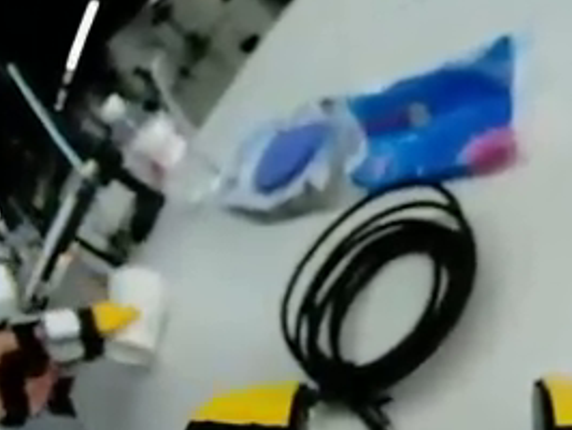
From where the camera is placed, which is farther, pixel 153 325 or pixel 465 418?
pixel 153 325

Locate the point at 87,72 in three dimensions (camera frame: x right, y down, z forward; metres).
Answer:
(-2.273, -1.469, 4.519)

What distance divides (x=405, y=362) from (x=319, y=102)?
0.314 m

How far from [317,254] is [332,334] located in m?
0.082

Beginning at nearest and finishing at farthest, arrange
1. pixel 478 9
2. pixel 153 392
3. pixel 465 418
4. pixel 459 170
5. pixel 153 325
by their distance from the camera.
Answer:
pixel 465 418 < pixel 459 170 < pixel 478 9 < pixel 153 392 < pixel 153 325

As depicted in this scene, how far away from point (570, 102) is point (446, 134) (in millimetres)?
75

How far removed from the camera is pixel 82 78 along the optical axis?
14.891 ft

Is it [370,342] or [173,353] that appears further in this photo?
[173,353]

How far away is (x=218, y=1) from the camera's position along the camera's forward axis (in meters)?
4.234

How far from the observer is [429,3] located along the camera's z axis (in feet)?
1.336

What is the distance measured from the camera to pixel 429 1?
410mm

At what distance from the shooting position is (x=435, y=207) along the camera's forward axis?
21.8cm

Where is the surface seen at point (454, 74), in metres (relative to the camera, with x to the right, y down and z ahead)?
(0.096, -0.083, 0.243)

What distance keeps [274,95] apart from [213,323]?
36.4 cm

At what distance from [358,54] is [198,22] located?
4.395 metres

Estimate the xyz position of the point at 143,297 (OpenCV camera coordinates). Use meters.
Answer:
(-0.148, 0.083, 0.442)

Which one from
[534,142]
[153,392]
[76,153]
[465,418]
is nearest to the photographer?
[465,418]

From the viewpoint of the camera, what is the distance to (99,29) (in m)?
4.327

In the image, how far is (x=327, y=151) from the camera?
343 mm

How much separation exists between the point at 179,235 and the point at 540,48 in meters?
0.487

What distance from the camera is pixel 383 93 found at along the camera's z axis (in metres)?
0.285

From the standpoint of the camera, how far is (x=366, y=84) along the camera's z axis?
1.316 ft

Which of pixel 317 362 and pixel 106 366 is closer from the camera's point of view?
pixel 317 362
